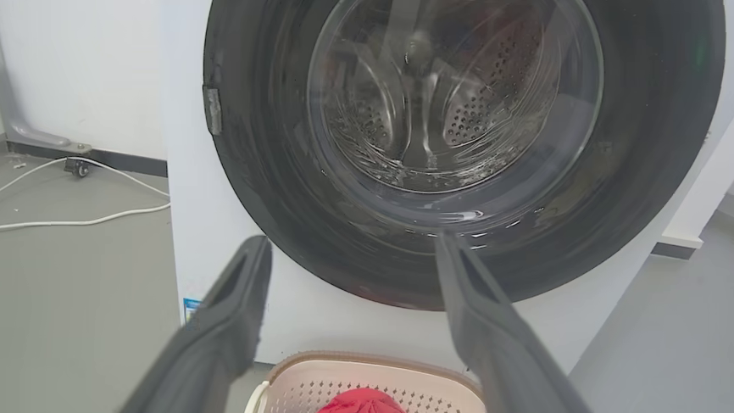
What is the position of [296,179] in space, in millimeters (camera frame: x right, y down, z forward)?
(-80, -30, 465)

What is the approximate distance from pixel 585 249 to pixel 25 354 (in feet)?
2.75

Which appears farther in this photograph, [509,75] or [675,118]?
[509,75]

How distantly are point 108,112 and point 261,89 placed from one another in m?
0.89

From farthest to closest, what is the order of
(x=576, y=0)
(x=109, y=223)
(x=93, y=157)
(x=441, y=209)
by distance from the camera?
(x=93, y=157), (x=109, y=223), (x=441, y=209), (x=576, y=0)

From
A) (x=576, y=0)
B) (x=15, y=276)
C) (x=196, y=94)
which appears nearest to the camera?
(x=576, y=0)

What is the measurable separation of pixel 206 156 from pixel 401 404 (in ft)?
1.40

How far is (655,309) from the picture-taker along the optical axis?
1.00 meters

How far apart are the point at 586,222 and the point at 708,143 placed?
0.16m

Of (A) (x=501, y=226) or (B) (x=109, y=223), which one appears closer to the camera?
(A) (x=501, y=226)

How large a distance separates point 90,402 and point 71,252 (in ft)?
1.28

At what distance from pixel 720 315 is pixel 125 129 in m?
1.64

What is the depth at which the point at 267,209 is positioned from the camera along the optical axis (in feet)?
1.56

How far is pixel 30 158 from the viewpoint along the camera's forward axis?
3.736ft

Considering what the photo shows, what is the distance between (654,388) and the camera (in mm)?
775

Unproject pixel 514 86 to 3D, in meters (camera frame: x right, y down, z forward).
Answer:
(0.164, -0.134, 0.461)

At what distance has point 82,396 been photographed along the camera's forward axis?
598 millimetres

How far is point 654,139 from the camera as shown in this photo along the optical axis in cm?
40.3

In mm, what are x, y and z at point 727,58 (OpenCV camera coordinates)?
(359, -148, 396)

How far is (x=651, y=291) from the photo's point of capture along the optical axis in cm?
105.7

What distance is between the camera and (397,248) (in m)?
0.50

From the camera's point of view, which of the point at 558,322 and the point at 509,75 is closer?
the point at 509,75

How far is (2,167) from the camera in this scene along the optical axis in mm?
1082
